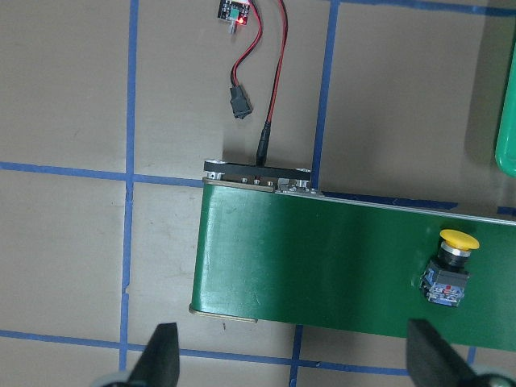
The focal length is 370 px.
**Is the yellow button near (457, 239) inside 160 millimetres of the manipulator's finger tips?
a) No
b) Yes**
a

